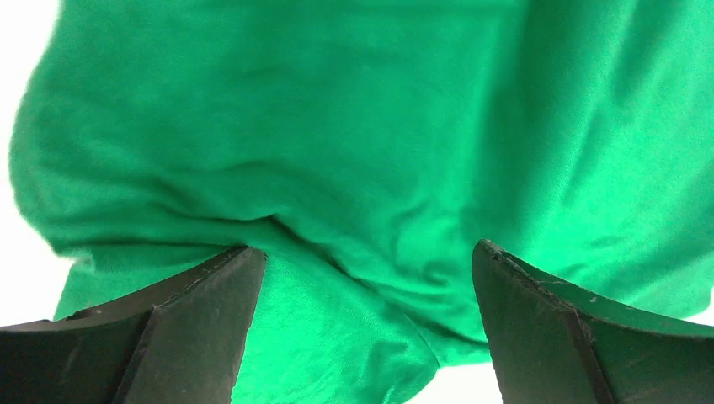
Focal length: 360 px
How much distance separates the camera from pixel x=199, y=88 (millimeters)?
approx. 119 mm
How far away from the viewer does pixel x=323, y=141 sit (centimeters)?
approx. 14.2 cm
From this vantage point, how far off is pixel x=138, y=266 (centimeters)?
approx. 13.6 cm
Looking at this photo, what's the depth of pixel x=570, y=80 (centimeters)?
approx. 15.8 cm
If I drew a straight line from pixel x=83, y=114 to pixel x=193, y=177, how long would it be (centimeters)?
approx. 3.6 cm
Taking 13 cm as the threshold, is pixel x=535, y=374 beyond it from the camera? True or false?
false
